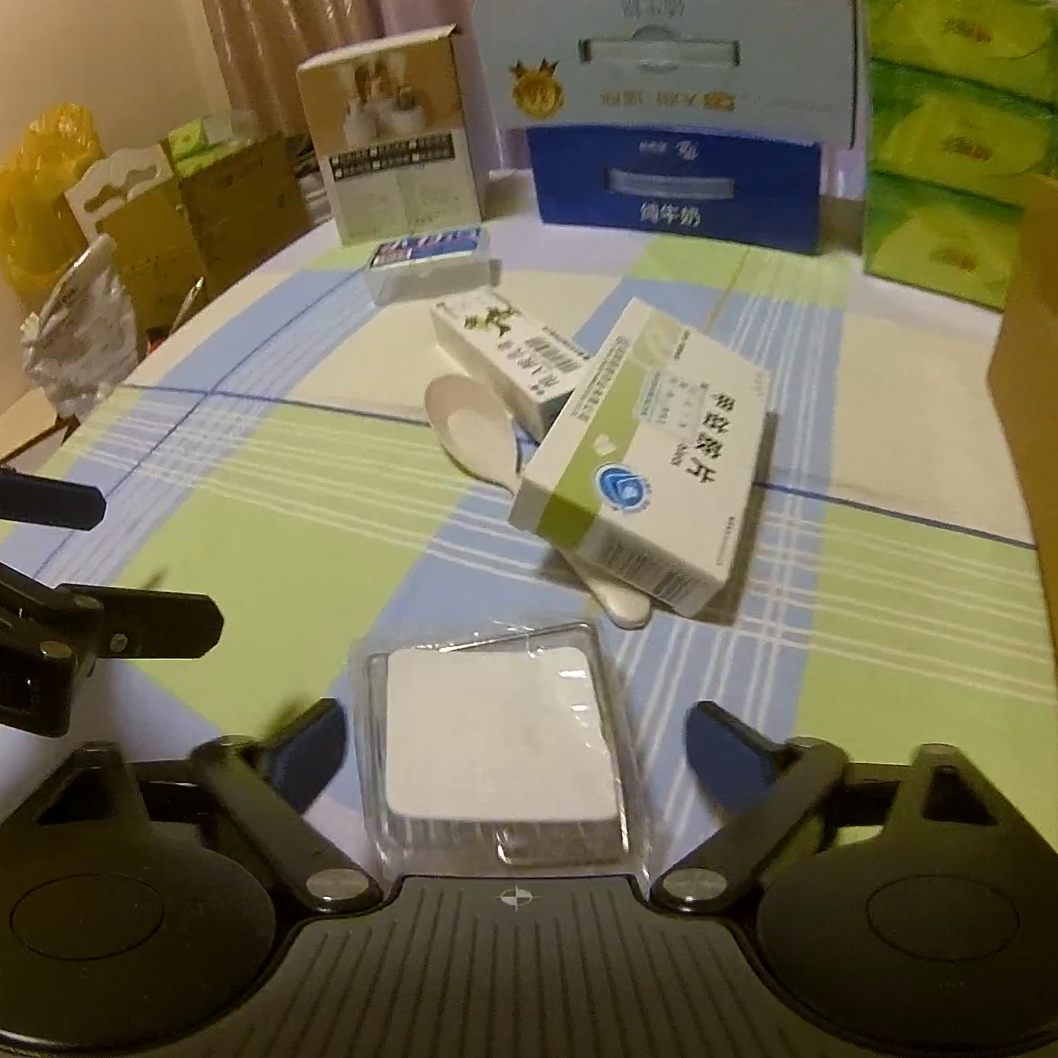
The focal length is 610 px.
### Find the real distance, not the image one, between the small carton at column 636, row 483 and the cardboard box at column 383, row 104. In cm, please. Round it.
43

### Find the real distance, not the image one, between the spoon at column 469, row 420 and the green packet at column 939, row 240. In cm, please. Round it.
35

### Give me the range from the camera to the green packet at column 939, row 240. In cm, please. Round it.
30

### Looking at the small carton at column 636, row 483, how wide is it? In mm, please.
70

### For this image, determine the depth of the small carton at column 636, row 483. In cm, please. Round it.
19

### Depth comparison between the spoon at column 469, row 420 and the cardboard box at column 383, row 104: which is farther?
cardboard box

